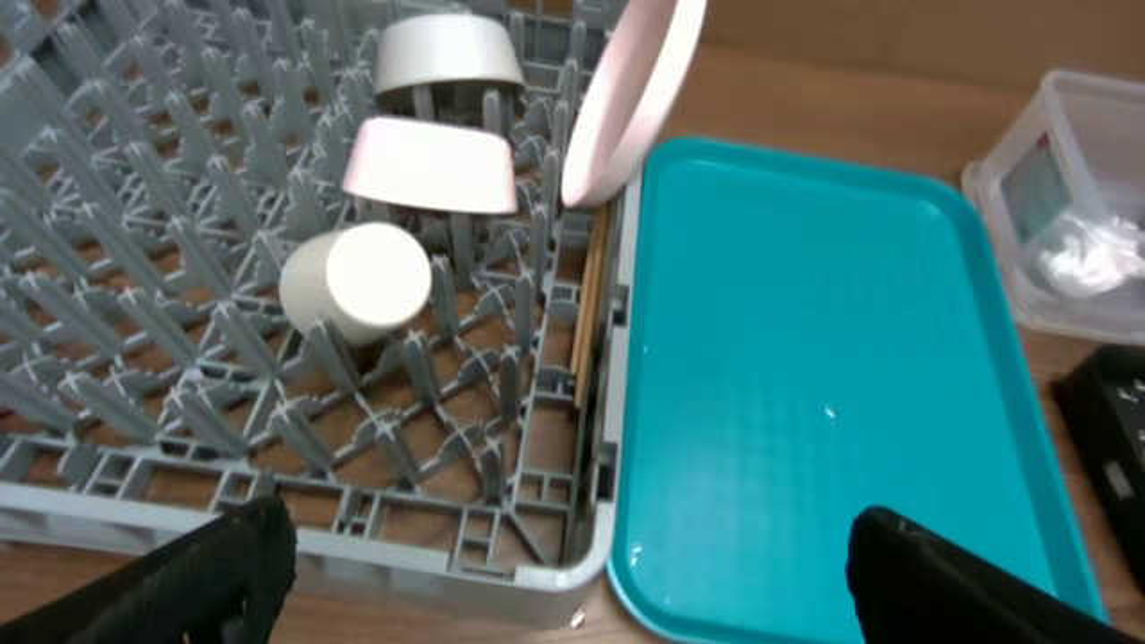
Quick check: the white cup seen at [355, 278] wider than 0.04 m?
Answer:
yes
